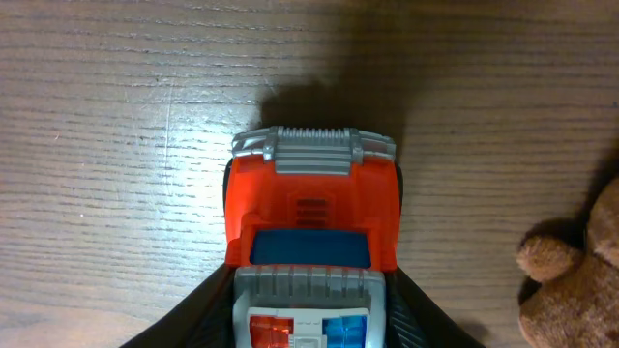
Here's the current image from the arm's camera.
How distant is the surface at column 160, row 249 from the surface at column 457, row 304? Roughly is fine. 159 millimetres
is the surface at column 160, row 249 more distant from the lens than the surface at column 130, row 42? yes
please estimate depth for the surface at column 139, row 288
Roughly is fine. 174 millimetres
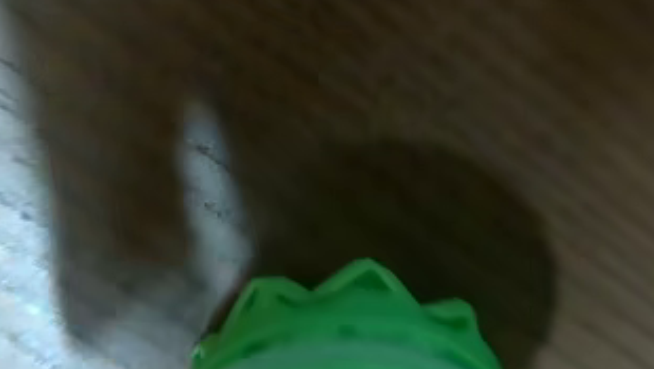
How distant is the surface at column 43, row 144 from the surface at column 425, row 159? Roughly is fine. 52 millimetres
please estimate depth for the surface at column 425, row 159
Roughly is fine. 94 millimetres
